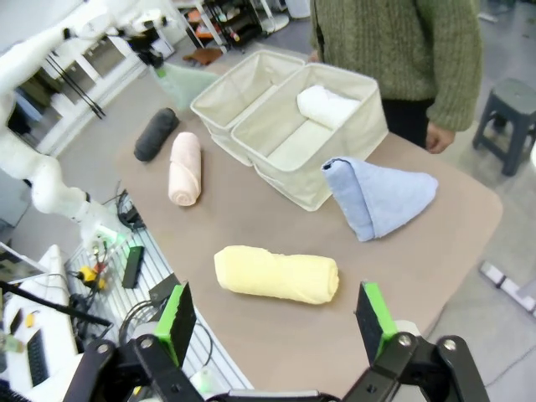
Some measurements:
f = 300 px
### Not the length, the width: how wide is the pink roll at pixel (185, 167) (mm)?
82 millimetres

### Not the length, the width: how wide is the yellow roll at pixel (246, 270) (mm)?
74 millimetres

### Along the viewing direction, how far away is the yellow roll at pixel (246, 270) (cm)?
54 centimetres

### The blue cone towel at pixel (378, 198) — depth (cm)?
48 centimetres

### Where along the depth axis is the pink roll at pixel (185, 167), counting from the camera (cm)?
77 centimetres

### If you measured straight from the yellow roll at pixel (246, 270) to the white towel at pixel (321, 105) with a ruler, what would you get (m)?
0.42 metres

